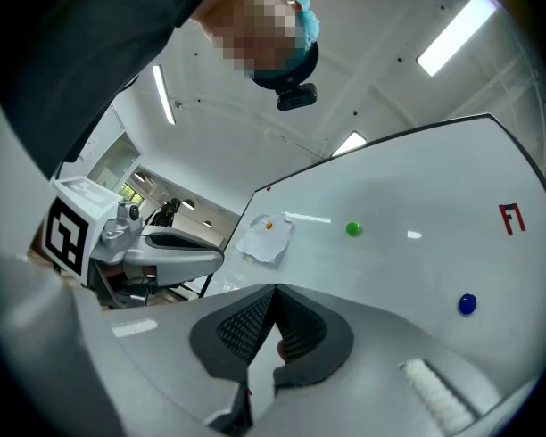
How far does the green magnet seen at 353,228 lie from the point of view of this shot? 27.2 cm or so.
